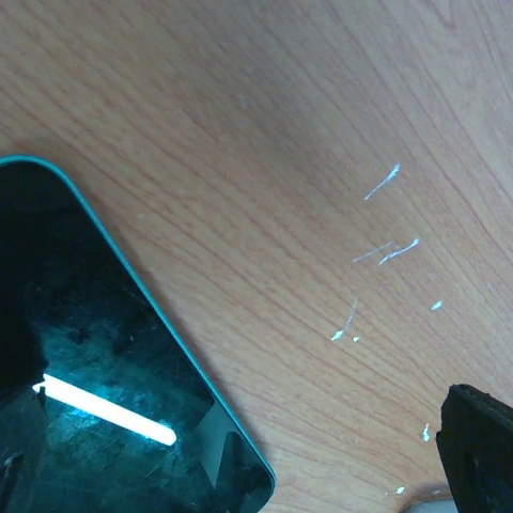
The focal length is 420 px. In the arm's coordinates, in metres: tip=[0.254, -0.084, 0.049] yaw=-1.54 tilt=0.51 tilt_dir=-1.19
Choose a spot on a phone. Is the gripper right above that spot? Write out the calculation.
Phone: at (19, 294)
Where the gripper would land: (190, 350)
Error right in the image: about -0.042 m
Error up in the image: about 0.024 m
Image right, in the arm's axes = (cos(yaw), sin(yaw)) = (cos(-1.54), sin(-1.54)) = (0.031, -1.000)
Image up, in the arm's axes = (-sin(yaw), cos(yaw)) = (1.000, 0.031)
Move = error right * image right + error up * image up = -0.042 * (0.031, -1.000) + 0.024 * (1.000, 0.031) = (0.023, 0.043) m
Target = tip + move = (0.254, -0.084) + (0.023, 0.043) = (0.277, -0.041) m
Distance to move = sqrt(0.023^2 + 0.043^2) = 0.049 m
Lined up (within 0.02 m)? 0.049 >= 0.02, so no
